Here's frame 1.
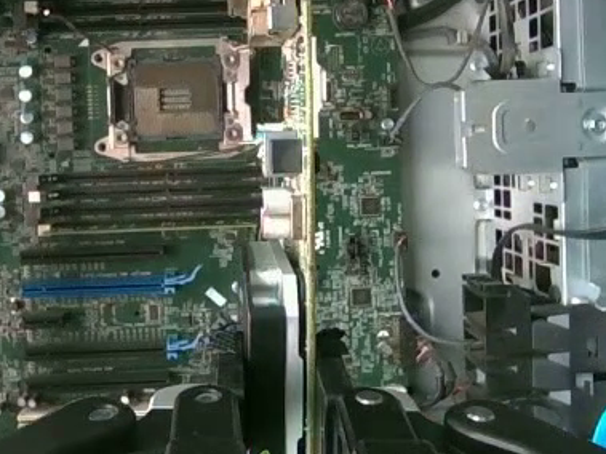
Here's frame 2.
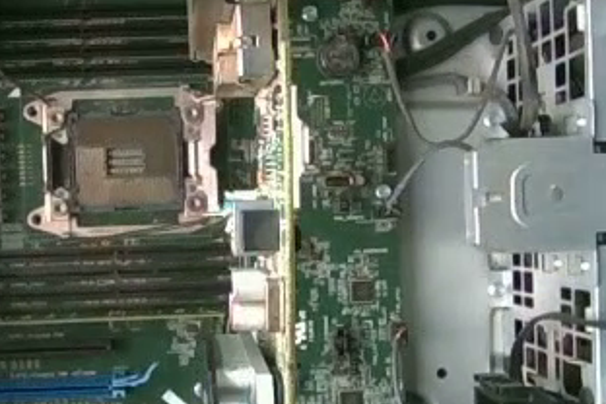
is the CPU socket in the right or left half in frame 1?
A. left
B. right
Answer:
A.
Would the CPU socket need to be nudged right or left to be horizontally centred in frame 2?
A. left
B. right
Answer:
B.
